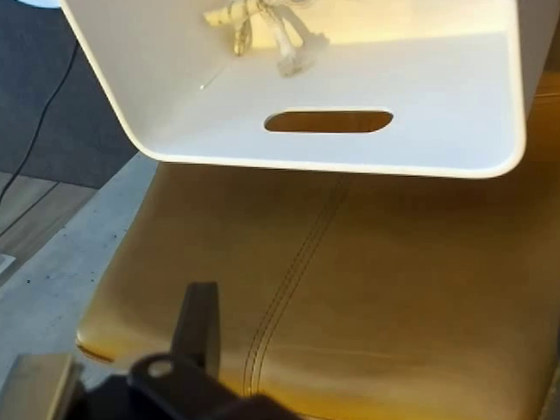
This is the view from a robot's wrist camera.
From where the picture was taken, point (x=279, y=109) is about 47.7 cm away.
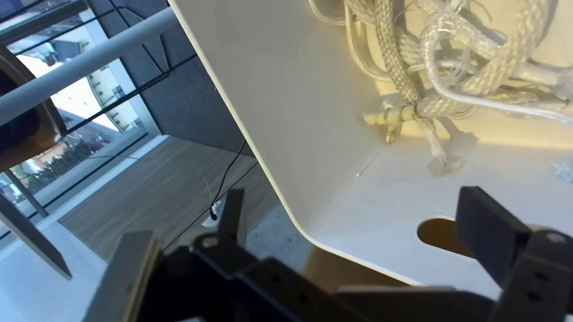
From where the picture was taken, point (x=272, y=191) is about 181.3 cm away.
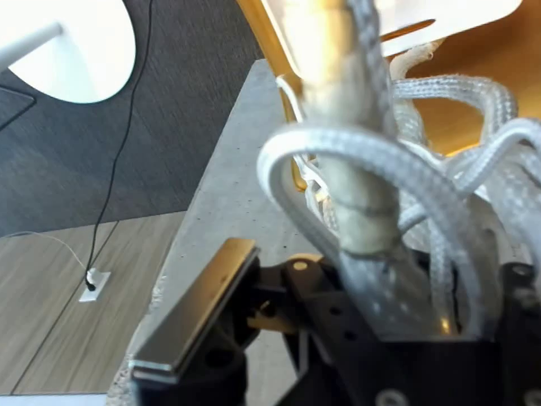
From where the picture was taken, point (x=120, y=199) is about 197.5 cm away.
